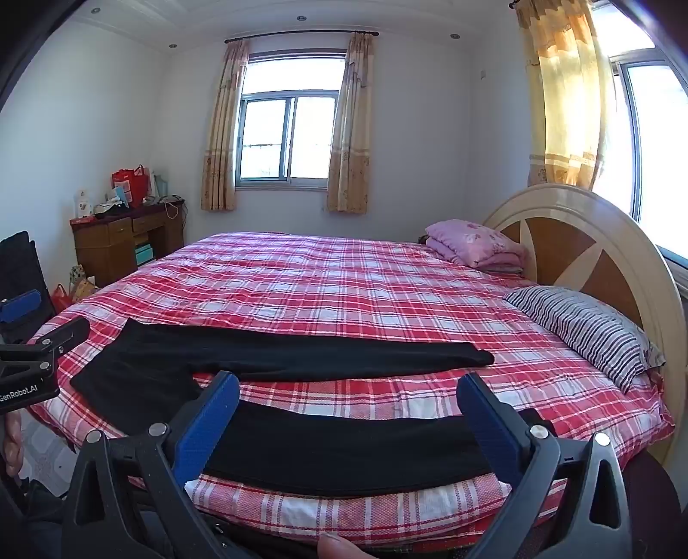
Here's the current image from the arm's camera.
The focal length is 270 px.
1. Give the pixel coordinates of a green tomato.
No green tomato in view, so I can't say.
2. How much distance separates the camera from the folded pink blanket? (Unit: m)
Looks like 1.21m.
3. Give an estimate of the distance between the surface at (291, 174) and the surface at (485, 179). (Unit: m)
Somewhere around 1.76m.
